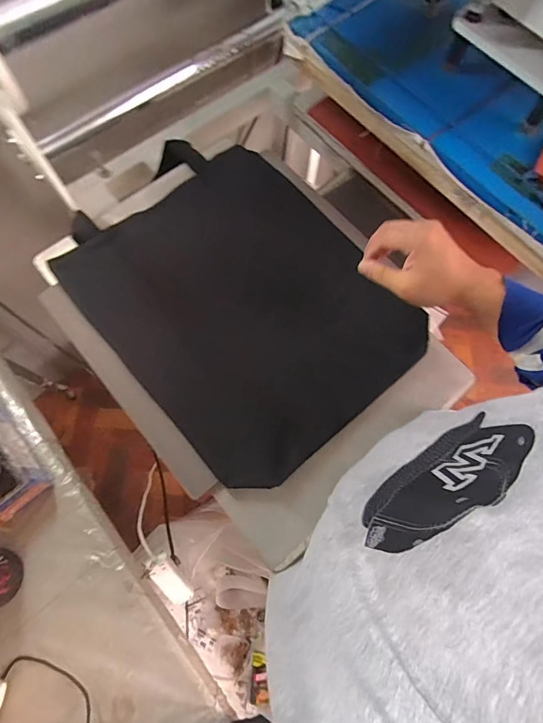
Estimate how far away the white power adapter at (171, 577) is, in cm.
68.7
